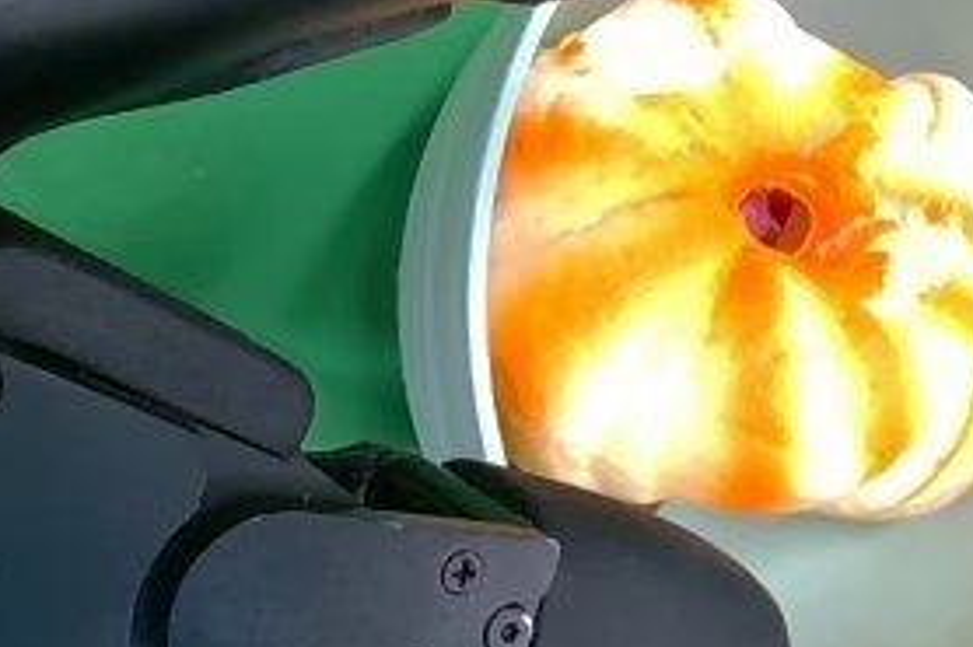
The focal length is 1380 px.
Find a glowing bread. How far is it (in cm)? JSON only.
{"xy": [838, 337], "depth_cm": 24.2}
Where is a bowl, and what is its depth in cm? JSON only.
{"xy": [932, 624], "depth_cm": 33.0}
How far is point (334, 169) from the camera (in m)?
0.316
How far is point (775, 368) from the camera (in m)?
0.239
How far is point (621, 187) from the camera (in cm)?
24.6
